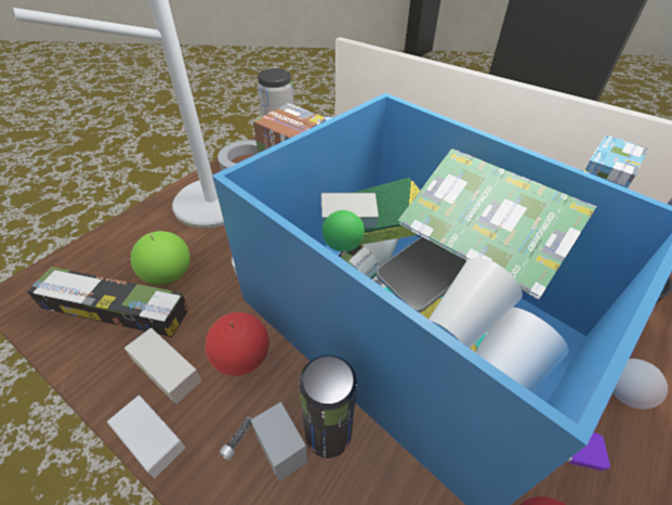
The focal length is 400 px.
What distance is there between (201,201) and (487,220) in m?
0.51

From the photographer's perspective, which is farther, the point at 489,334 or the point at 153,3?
the point at 153,3

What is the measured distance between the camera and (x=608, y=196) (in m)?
0.43

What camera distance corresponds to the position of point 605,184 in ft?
1.41

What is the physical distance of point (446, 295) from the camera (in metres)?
0.40

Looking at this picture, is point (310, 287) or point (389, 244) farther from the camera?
point (389, 244)

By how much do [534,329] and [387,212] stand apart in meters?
0.21

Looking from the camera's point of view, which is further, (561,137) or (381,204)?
(561,137)

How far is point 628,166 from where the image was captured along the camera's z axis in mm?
556

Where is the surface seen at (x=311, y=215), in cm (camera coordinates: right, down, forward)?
(-3.7, -5.6, 59.1)

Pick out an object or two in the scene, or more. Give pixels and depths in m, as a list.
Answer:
- box (109, 300): 0.537 m
- block (146, 436): 0.430 m
- ball (342, 231): 0.443 m
- bolt (236, 439): 0.441 m

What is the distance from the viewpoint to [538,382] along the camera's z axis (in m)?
0.38

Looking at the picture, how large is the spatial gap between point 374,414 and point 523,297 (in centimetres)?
29.5

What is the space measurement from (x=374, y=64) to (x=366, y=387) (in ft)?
2.81

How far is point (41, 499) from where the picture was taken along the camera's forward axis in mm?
968

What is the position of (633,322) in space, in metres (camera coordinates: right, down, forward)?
(0.228, 0.054, 0.303)

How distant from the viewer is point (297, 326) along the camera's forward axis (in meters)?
0.49

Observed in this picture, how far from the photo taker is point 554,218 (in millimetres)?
424
